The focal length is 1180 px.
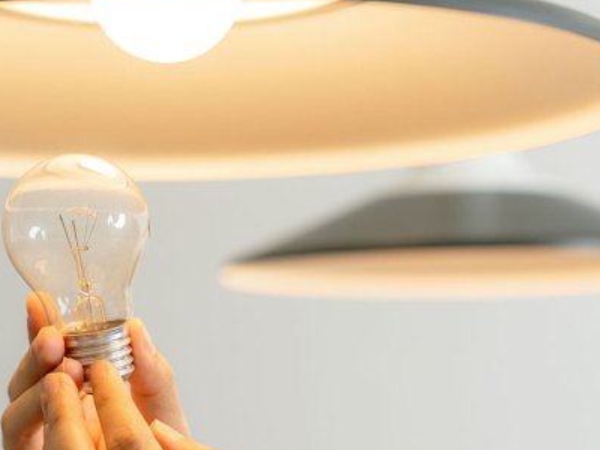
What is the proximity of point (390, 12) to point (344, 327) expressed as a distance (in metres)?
1.94

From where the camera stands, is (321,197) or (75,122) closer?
(75,122)

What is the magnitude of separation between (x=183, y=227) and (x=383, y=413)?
1.89 feet

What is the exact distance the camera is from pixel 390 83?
60cm

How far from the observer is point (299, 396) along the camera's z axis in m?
2.47

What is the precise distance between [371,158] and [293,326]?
1.84 metres

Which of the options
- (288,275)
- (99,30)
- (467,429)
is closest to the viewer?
(99,30)

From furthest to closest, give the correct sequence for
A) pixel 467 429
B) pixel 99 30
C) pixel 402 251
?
1. pixel 467 429
2. pixel 402 251
3. pixel 99 30

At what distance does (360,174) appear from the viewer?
8.17 feet

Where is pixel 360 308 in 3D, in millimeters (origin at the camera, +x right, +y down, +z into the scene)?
(128, 176, 2487)

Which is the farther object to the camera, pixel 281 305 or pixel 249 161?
pixel 281 305

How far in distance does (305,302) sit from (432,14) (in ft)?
6.44

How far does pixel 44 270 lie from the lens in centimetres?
71

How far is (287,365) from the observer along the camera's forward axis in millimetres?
2468

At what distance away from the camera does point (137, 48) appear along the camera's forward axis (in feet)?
1.82

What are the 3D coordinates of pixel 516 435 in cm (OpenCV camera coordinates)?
(45, 44, 247)

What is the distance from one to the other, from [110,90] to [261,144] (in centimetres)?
9

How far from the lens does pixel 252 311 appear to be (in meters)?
2.47

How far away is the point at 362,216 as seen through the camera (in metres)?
1.03

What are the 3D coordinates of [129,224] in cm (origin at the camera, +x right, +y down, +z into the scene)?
(-10, 0, 70)

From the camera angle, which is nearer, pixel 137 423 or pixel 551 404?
pixel 137 423

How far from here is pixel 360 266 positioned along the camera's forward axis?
138cm

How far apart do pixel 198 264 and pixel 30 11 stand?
188cm
